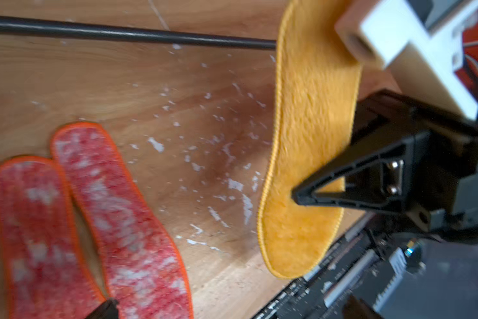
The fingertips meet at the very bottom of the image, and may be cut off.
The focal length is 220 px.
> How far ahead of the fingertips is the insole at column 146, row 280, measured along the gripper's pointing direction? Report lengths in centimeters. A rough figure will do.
9 centimeters.
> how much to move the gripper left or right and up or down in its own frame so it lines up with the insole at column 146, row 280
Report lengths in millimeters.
Left: 79 millimeters; down: 91 millimeters.
